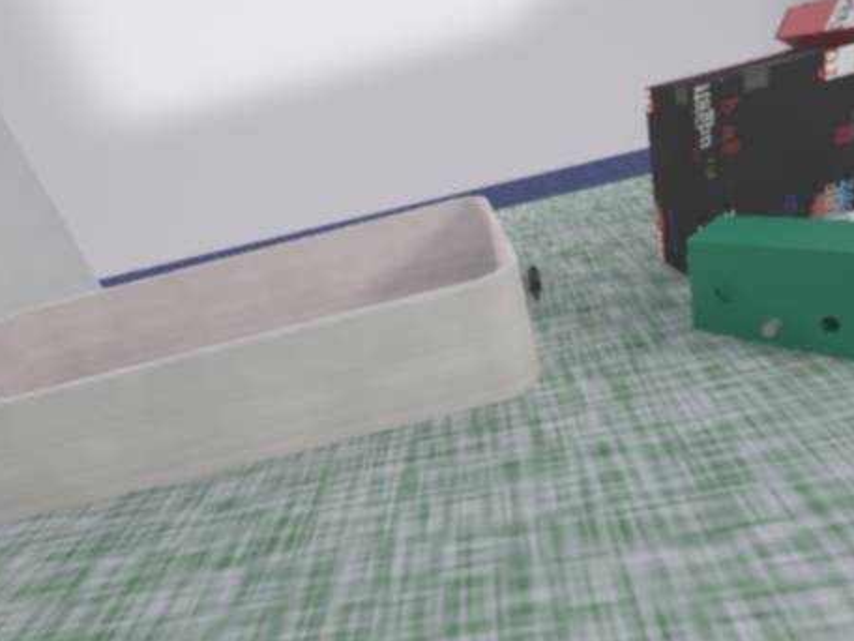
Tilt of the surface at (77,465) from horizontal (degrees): 90 deg
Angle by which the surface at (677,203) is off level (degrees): 90 deg
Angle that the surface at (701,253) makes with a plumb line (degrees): 0 deg
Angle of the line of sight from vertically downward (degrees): 66 deg
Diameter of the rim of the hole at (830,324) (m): 0.007 m
